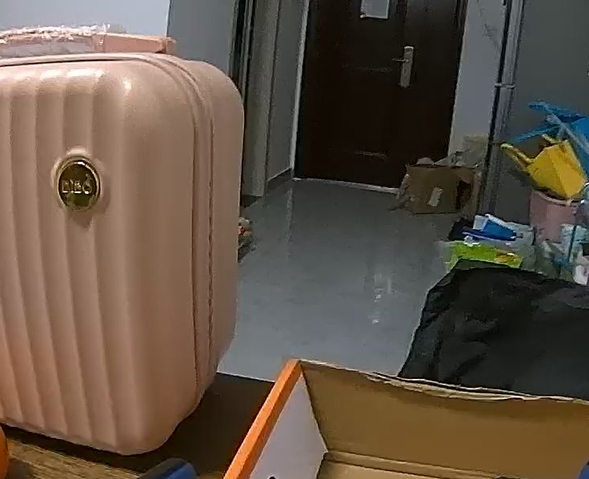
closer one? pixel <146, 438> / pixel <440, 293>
pixel <146, 438>
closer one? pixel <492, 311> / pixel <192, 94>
pixel <192, 94>
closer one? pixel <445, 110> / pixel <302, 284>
pixel <302, 284>
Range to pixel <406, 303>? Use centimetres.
257.0
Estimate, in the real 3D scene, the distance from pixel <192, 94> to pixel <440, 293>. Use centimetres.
81.4
